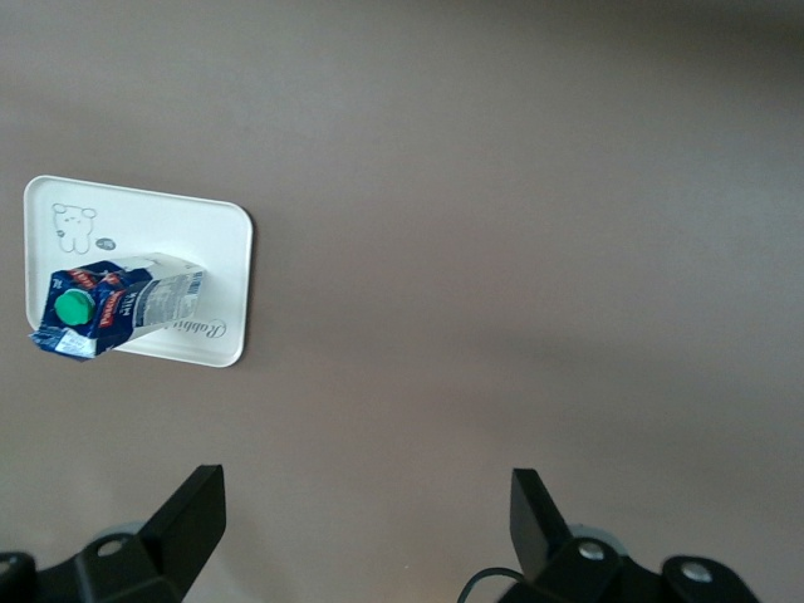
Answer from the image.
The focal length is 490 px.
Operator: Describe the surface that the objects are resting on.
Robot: They are on a plain, smooth, greyish-brown surface.
Operator: What's the overall length of the milk at x=119, y=302?
Robot: Roughly 19.2cm at its longest.
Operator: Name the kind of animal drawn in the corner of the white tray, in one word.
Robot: Bear
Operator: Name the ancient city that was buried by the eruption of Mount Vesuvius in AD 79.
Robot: Pompeii
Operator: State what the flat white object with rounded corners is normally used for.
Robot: It is normally used for holding, carrying or serving things.
Operator: Estimate, in the real 3D scene, the distance from the milk at x=119, y=302 to the tray at x=151, y=214.
Robot: It comes to 18.8cm.
Operator: How wide is the milk at x=119, y=302 where the fingers would close on it?
Robot: Best guess: 9.0cm.
